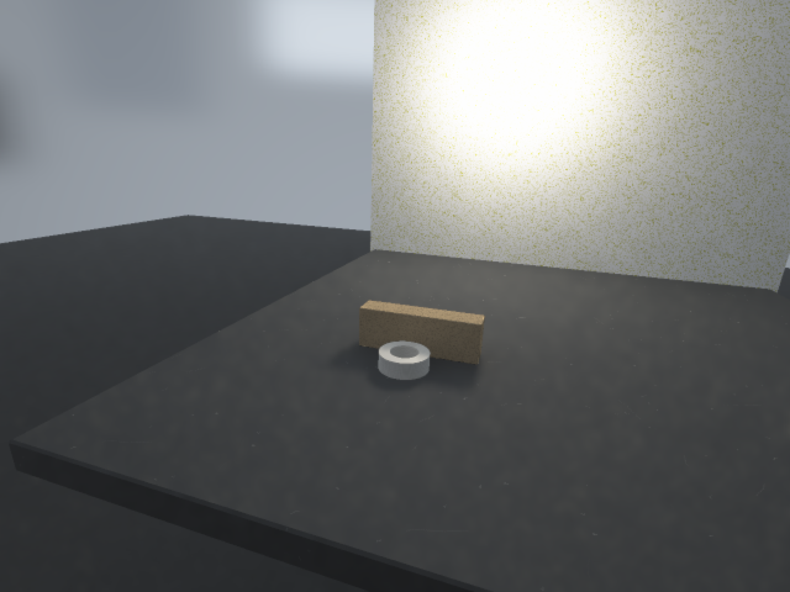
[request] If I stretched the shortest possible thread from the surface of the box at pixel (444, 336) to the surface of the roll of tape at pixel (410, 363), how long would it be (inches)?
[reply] 0.3
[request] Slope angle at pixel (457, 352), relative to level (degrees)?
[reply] 90
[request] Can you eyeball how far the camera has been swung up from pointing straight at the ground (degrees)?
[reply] 72
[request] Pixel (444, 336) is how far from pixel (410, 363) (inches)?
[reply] 2.5
